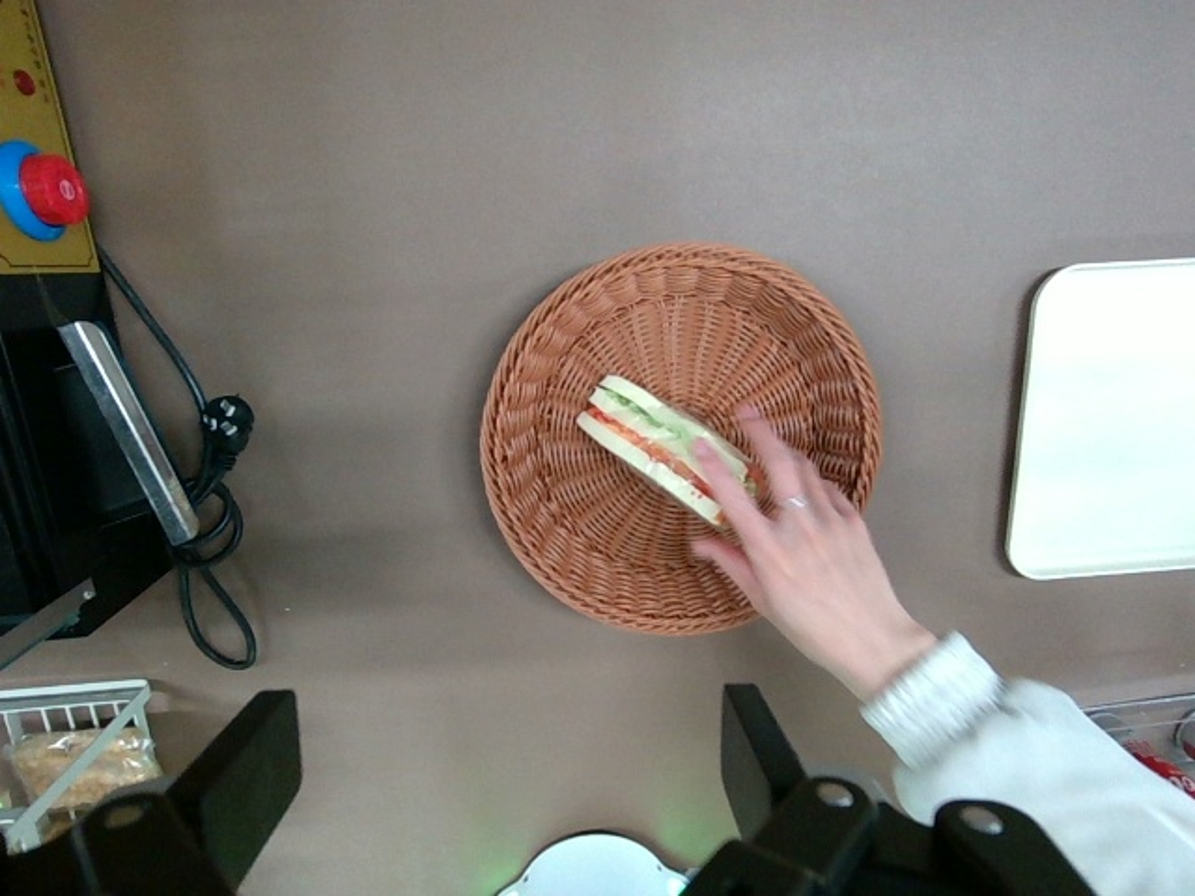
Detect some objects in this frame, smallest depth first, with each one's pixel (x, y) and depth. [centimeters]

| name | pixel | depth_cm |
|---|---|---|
| round wicker basket | [710, 331] | 54.8 |
| packaged bread | [129, 758] | 58.9 |
| white plastic basket | [112, 706] | 60.1 |
| white rectangular tray | [1104, 475] | 61.0 |
| red soda can | [1139, 747] | 67.2 |

